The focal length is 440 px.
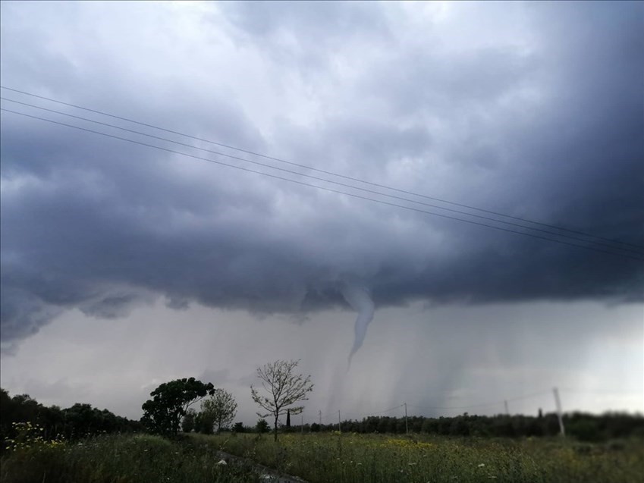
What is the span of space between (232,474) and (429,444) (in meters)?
5.27

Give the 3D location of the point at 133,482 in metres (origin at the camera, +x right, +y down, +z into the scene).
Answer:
(-3.72, 4.77, 8.64)

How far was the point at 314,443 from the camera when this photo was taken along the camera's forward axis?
20.2 meters

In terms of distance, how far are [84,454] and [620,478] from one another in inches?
422

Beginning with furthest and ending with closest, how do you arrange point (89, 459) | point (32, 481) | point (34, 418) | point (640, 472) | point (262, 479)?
point (34, 418) > point (262, 479) > point (89, 459) > point (32, 481) > point (640, 472)

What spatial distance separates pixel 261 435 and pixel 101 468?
2432 centimetres

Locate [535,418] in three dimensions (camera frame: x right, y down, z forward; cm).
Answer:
(180, 149, 368)

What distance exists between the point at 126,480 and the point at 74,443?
5.46 metres

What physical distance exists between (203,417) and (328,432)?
55.4 feet

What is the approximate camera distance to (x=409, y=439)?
16.2 meters

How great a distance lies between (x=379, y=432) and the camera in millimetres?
24291

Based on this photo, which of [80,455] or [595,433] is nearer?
[595,433]

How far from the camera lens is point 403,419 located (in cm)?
1668

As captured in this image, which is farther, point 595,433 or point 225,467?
point 225,467

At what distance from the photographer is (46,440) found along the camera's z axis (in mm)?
11349

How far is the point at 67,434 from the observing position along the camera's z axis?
1732cm

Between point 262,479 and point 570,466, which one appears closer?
point 570,466

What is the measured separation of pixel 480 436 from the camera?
465 centimetres

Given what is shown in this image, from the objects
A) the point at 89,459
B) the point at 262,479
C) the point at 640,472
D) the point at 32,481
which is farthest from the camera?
the point at 262,479

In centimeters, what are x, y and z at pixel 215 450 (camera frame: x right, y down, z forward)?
(-444, 876, 1828)

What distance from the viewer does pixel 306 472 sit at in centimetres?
1379

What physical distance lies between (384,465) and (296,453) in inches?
240

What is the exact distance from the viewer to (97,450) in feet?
35.7
